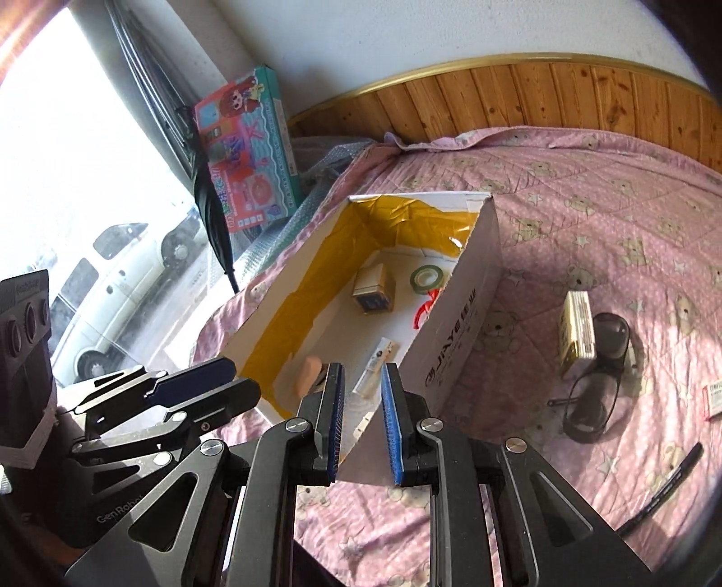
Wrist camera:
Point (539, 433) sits 20.1 centimetres from the camera.
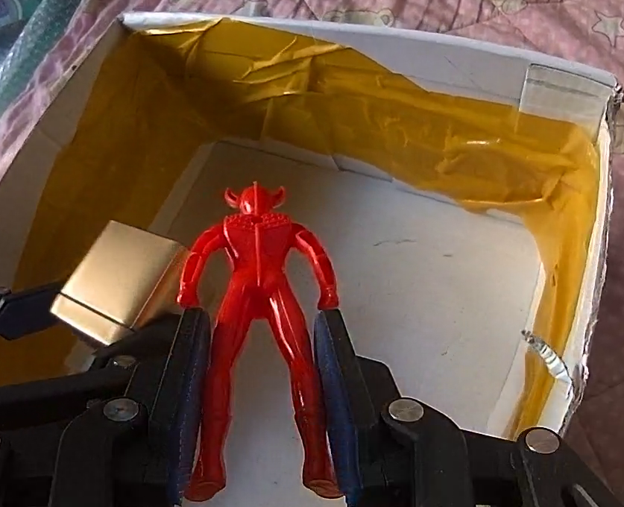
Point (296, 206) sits 26.3 centimetres from the camera.
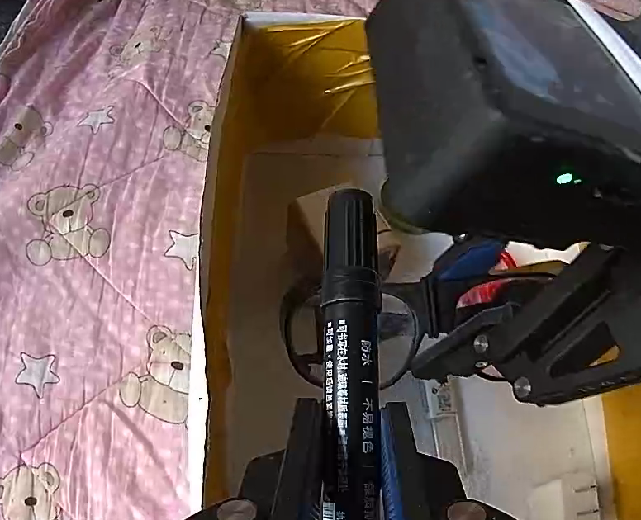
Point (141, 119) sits 35.3 centimetres from the camera.
